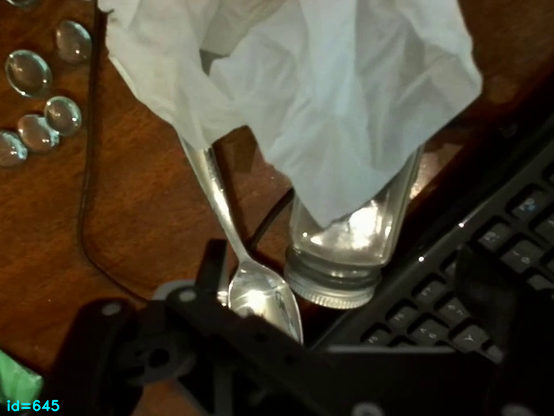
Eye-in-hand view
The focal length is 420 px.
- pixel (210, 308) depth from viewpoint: 10.8cm
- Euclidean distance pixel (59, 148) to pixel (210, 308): 14.6cm
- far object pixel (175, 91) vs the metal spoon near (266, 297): The metal spoon near (266, 297)
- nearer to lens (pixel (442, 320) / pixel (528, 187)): Pixel (528, 187)
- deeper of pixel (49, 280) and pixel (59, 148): Pixel (49, 280)
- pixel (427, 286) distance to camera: 19.9cm
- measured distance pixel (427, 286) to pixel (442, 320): 2.7cm
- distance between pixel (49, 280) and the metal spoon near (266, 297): 13.2cm
